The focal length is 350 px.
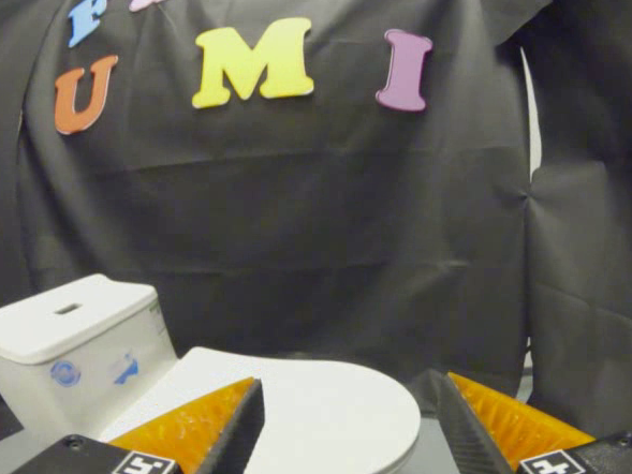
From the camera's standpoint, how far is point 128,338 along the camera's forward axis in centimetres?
52.7

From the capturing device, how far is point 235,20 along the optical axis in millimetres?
933

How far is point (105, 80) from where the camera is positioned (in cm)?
101.5

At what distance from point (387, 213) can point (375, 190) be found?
9.4 centimetres

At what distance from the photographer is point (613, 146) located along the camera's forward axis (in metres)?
0.496

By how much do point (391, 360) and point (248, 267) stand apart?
0.630 meters

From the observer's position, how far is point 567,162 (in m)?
0.669

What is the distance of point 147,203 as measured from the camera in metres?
1.114

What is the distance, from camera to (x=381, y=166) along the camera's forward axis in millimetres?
1026

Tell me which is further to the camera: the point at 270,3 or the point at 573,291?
the point at 270,3

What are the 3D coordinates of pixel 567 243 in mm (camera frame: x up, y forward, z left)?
(-14, 668, -596)

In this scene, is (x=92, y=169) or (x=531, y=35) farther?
(x=92, y=169)

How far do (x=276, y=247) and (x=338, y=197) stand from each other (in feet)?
0.880

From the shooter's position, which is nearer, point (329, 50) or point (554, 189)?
point (554, 189)

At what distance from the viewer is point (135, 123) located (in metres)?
1.051

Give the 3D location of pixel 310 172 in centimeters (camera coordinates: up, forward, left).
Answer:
(22.8, 104.6, 1.9)

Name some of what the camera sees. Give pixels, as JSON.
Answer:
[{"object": "shut toilet lid", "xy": [314, 414]}]

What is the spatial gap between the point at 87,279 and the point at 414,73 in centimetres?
108.2
